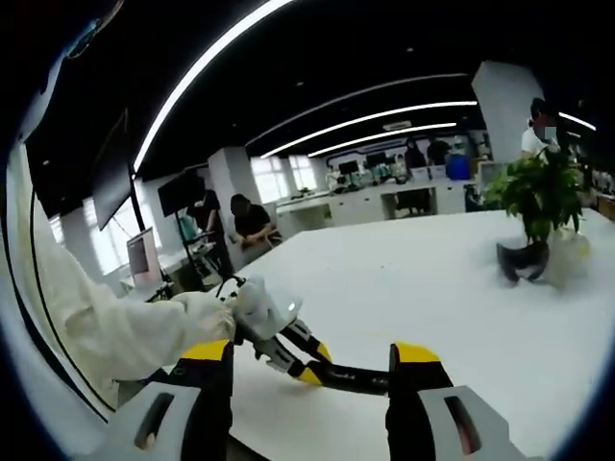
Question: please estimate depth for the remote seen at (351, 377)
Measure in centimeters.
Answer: 26.8 cm

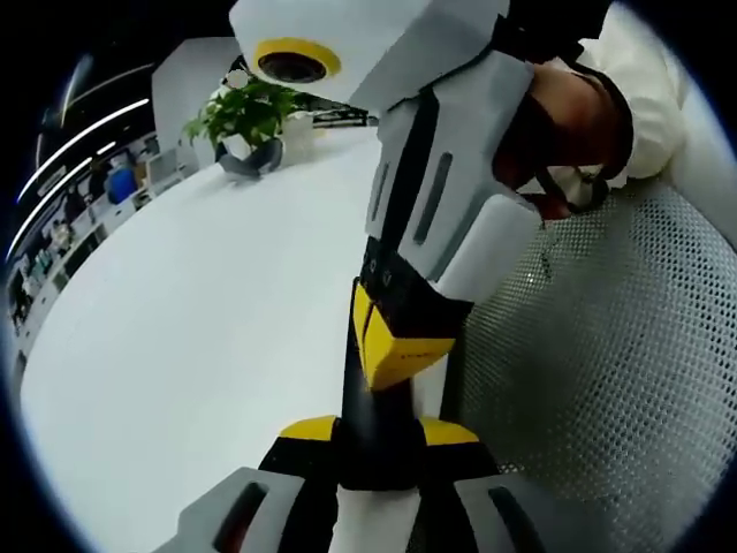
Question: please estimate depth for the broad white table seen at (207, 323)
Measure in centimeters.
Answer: 17.6 cm

